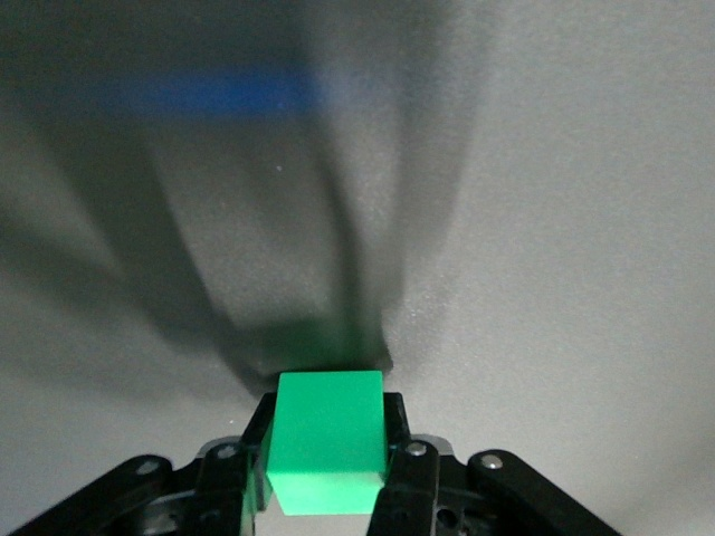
range to the green cube @ (329, 441) (centimetres) ... 13
distance camera to the spot at pixel (12, 380) (centimetres) ... 13
the spot at pixel (438, 470) depth from viewpoint (centimetres) ... 11
farther one between the spot at pixel (227, 367) and the spot at pixel (562, 170) ... spot at pixel (227, 367)
sensor-to-spot at pixel (374, 304) distance (centimetres) ... 13
closer to camera (the spot at pixel (315, 334) vs the spot at pixel (682, 35)) ... spot at pixel (682, 35)
real distance the green cube @ (329, 441) to the spot at pixel (438, 470) (centimetres) ... 4
